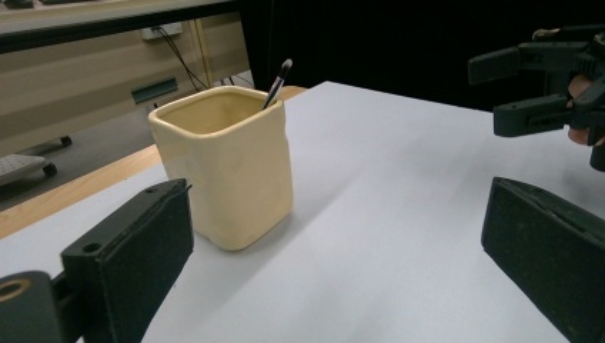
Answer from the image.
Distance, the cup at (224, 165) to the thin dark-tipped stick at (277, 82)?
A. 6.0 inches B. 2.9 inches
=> B
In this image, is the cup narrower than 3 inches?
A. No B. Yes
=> A
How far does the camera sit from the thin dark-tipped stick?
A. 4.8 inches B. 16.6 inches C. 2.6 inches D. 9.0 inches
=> D
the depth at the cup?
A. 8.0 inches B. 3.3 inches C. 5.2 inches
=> A
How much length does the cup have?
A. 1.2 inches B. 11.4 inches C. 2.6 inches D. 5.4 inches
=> D
